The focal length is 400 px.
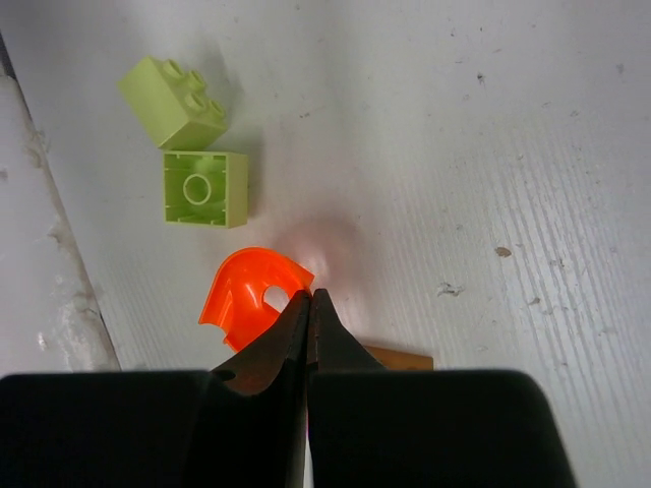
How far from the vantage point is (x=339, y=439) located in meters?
0.030

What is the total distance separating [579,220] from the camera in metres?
0.156

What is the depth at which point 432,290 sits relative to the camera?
6.86 inches

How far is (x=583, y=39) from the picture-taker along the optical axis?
5.78 inches

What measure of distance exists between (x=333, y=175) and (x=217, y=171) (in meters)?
0.050

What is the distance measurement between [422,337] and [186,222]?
115 mm

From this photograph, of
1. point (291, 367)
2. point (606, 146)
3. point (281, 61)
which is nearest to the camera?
point (291, 367)

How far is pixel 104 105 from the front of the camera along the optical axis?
0.649ft

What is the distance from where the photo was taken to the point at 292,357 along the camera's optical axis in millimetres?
85

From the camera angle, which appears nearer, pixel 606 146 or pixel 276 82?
pixel 606 146

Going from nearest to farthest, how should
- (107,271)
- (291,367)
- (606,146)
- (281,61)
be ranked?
1. (291,367)
2. (606,146)
3. (281,61)
4. (107,271)

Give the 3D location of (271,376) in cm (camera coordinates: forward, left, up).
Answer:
(7.2, 1.0, -2.3)

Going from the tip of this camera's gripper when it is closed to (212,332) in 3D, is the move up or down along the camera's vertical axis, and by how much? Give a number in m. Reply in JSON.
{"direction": "down", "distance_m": 0.024}

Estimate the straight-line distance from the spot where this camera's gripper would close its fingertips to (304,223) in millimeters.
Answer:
46

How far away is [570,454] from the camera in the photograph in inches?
6.74

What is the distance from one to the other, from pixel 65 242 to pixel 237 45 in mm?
140

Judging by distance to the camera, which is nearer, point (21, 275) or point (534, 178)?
point (534, 178)

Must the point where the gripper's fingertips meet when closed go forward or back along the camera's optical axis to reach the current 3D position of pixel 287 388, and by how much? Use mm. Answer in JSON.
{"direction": "back", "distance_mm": 110}

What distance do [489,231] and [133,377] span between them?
0.513ft

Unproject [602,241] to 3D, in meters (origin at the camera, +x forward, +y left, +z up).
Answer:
(0.156, -0.108, 0.002)

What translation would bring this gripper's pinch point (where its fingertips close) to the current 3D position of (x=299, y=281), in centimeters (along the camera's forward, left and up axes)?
(0.5, 0.6, 0.6)

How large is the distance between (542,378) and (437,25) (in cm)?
15.2

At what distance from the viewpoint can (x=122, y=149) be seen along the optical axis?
199mm

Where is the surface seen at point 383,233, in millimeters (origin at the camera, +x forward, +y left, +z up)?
(175, -25, 6)

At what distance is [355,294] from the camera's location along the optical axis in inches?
7.19

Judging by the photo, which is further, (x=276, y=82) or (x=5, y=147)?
(x=5, y=147)
